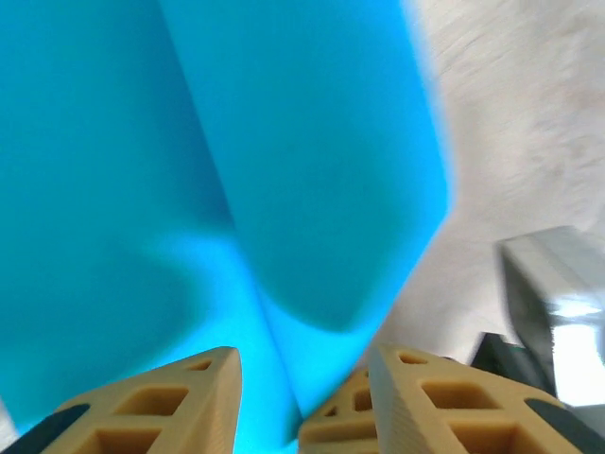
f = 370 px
The surface at x=189, y=398 and the surface at x=215, y=271 are 4 centimetres apart.
The estimated distance from the surface at x=599, y=206 to the surface at x=311, y=348 is 32 centimetres.
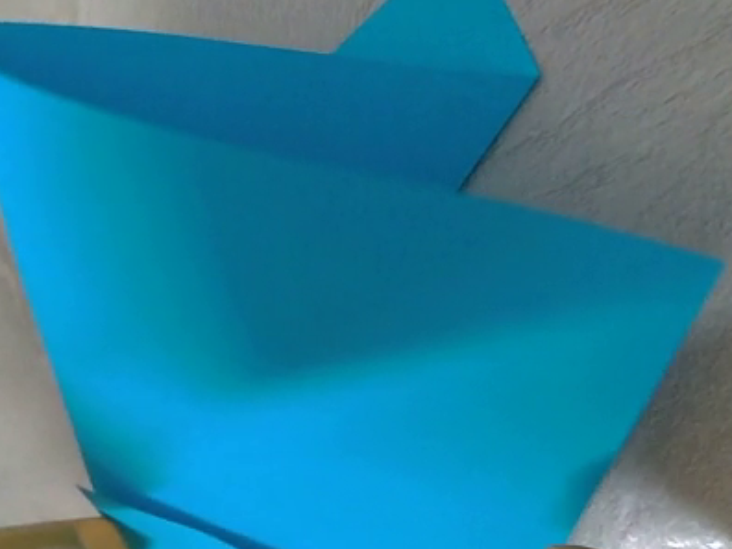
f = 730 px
The surface at x=10, y=287 and the surface at x=586, y=329 are 19 centimetres apart.
The estimated distance from the surface at x=520, y=403 to the surface at x=683, y=156 is 4 centimetres.
